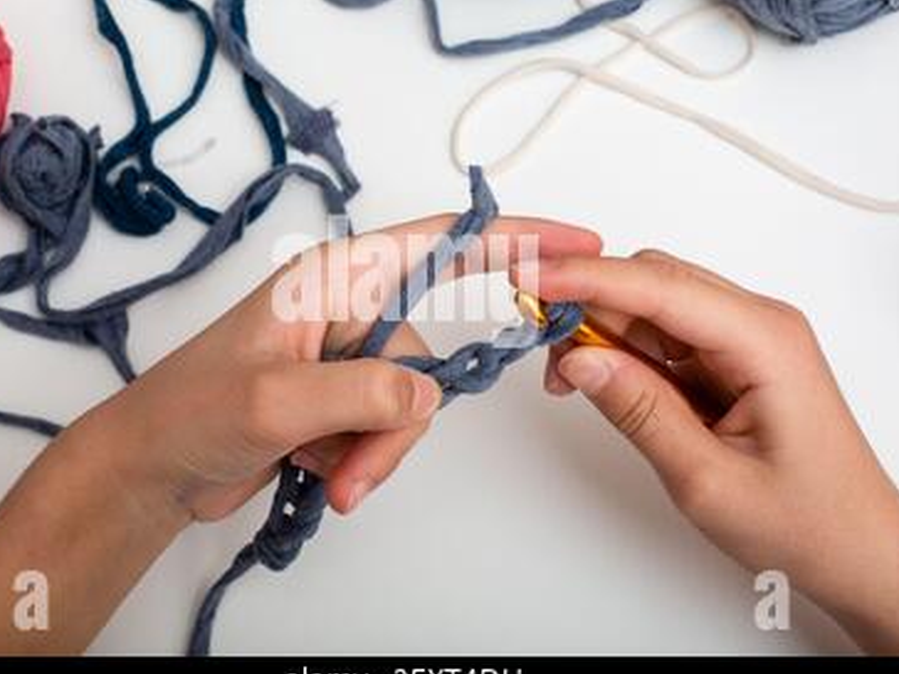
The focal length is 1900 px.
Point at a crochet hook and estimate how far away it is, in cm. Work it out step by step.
Location: (613, 341)
Edge pixels: (514, 295), (724, 408)
Size in the image = √((724 − 514)² + (408 − 295)²) = 238 px
Real size ≈ 7.9 cm
Depth = focal length × real size / size in the image = 1900 × 7.9 / 238 = 63.1 cm
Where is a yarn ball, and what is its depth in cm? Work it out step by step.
Location: (45, 171)
Edge pixels: (43, 233), (45, 117)
Size in the image = √((45 − 43)² + (233 − 117)²) = 116 px
Real size ≈ 4.3 cm
Depth = focal length × real size / size in the image = 1900 × 4.3 / 116 = 70.4 cm
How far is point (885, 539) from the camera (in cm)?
59.5
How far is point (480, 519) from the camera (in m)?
0.66
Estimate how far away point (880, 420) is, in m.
0.66
